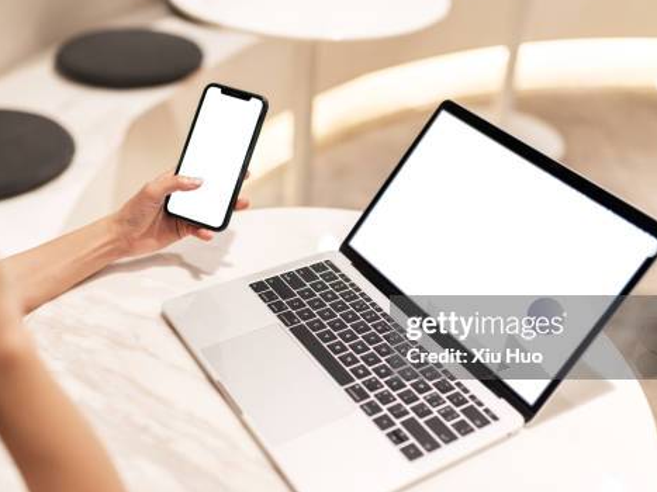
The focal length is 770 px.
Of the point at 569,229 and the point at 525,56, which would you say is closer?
the point at 569,229

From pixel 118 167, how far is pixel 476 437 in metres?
1.31

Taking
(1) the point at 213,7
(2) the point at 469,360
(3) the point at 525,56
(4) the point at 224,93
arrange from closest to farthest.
(2) the point at 469,360 < (4) the point at 224,93 < (1) the point at 213,7 < (3) the point at 525,56

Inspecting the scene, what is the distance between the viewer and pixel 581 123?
3.07 m

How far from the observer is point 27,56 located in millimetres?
2107

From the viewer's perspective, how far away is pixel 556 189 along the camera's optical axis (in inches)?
32.0

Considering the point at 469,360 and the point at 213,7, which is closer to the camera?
the point at 469,360

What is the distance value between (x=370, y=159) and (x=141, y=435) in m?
2.10

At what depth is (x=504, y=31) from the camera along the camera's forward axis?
10.6 ft

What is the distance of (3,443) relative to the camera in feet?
1.61

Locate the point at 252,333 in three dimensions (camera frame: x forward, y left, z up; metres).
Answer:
(0.84, 0.08, -0.10)

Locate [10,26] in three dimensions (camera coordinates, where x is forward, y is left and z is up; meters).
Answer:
(2.00, 0.84, 0.58)

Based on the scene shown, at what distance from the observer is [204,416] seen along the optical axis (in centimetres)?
75

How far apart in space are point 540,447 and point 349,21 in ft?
3.23

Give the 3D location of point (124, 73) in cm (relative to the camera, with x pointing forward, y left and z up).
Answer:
(190, 51, 43)

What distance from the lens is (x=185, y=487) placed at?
0.68m

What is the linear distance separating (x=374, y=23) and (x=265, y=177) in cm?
117

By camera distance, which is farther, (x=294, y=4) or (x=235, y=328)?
(x=294, y=4)

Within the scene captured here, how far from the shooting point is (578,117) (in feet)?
10.2

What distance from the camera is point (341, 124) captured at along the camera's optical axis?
2974mm

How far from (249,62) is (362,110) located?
81 cm

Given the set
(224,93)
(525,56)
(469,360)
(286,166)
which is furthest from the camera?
(525,56)

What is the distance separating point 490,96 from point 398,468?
2.83m
